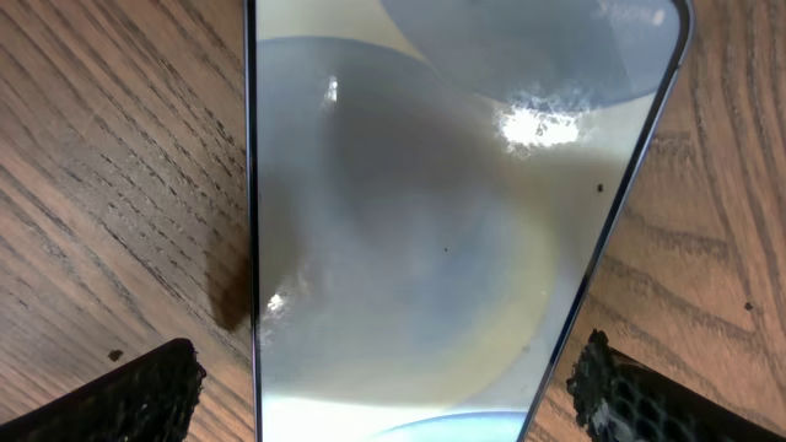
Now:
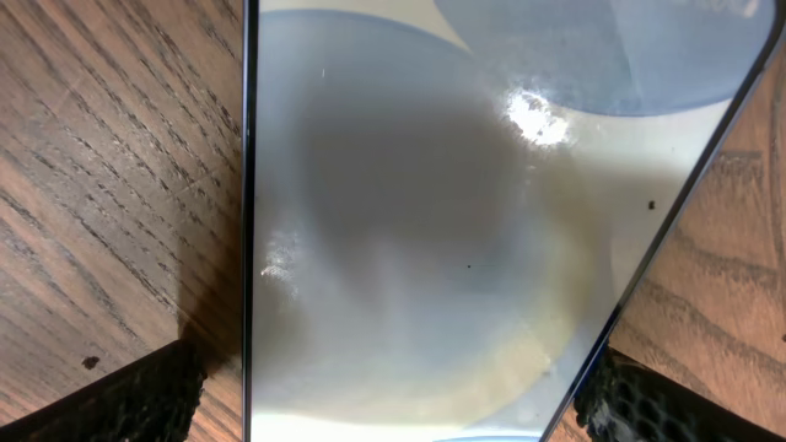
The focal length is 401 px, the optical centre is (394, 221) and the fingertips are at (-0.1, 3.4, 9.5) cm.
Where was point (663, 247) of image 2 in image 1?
[617, 226]
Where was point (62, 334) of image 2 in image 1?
[90, 330]
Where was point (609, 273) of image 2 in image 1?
[572, 252]
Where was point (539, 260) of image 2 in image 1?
[509, 243]
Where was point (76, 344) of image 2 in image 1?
[102, 338]
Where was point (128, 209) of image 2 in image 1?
[143, 213]
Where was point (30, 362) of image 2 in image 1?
[63, 358]
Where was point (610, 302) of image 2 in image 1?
[576, 279]
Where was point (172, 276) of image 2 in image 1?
[183, 272]
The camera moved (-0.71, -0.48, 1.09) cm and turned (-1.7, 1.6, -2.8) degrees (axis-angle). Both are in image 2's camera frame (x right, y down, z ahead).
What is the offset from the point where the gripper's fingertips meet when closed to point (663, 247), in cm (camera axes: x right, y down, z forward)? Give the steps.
In image 1: (617, 226)
Lens distortion: small
Without the rotation = (617, 226) rotated by (1.7, -1.6, 2.8) degrees = (602, 225)
Disparity in x = 602 − 663 = -61 px
Pixels from centre = 602 − 394 = 208 px
Depth = (focal length × move right − pixels from centre × move ahead) ÷ disparity = (401 × (-0.71) − 208 × 1.09) ÷ (-61) = (-284.71 − 226.72) ÷ (-61) = -511.43 ÷ (-61) = 8.4 cm
Right of the camera = (x − centre x) × depth ÷ focal length = (663 − 394) × 8.4 ÷ 401 = 5.6 cm
Down from the camera = (y − centre y) × depth ÷ focal length = (247 − 221) × 8.4 ÷ 401 = 0.5 cm
From the fingertips = (right, down, depth) − fingertips = (5.6, 0.5, 8.4) − (-0.1, 3.4, 9.5) = (5.7, -2.9, -1.1) cm
Would the fingertips close on that exact spot? no
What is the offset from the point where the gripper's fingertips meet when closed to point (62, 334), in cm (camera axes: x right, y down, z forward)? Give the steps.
In image 1: (90, 330)
Lens distortion: small
Without the rotation = (90, 330) rotated by (1.7, -1.6, 2.8) degrees = (69, 304)
Disparity in y = 304 − 334 = -30 px
Pixels from centre = 304 − 221 = 83 px
Depth = (focal length × move down − pixels from centre × move ahead) ÷ disparity = (401 × (-0.48) − 83 × 1.09) ÷ (-30) = (-192.48 − 90.47) ÷ (-30) = -282.95 ÷ (-30) = 9.4 cm
Right of the camera = (x − centre x) × depth ÷ focal length = (62 − 394) × 9.4 ÷ 401 = -7.8 cm
Down from the camera = (y − centre y) × depth ÷ focal length = (334 − 221) × 9.4 ÷ 401 = 2.6 cm
From the fingertips = (right, down, depth) − fingertips = (-7.8, 2.6, 9.4) − (-0.1, 3.4, 9.5) = (-7.7, -0.8, -0.1) cm
Would the fingertips close on that exact spot? no
